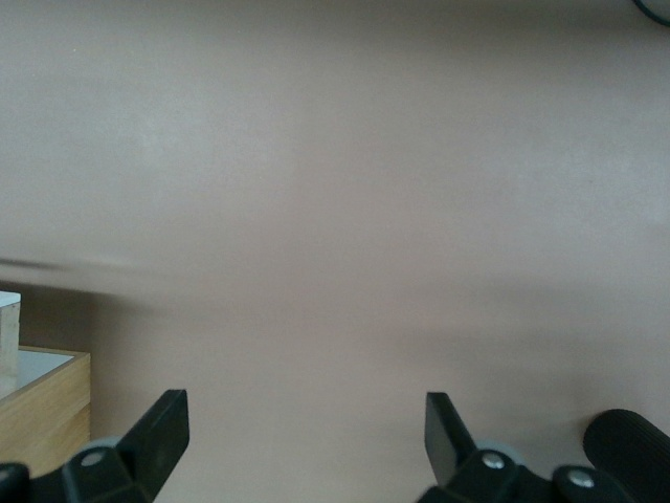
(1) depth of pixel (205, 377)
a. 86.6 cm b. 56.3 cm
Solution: b
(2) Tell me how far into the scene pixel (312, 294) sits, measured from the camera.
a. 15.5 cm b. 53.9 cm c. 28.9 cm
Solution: b
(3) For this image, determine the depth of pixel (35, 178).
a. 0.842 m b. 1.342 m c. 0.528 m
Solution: c
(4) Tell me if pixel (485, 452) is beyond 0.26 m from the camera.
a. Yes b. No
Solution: b
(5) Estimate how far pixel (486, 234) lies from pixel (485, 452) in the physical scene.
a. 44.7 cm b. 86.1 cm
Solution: a
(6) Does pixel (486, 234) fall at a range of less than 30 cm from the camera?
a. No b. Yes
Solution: a
